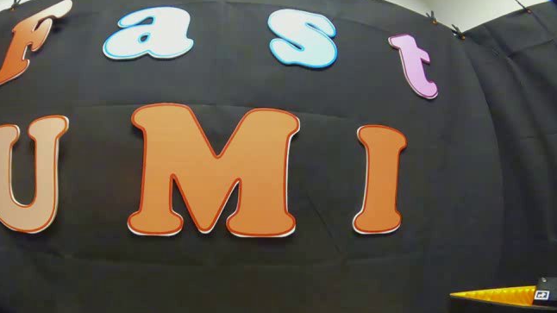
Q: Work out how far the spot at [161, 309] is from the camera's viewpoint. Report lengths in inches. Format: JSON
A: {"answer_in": 19.4}
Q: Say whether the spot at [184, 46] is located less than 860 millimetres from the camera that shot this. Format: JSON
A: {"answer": true}
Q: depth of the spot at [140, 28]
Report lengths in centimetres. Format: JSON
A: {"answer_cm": 58.6}
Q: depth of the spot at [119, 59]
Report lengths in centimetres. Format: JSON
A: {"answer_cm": 55.0}
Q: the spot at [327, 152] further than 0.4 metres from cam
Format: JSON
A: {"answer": true}
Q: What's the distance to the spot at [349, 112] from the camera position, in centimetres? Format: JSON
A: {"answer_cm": 69.3}
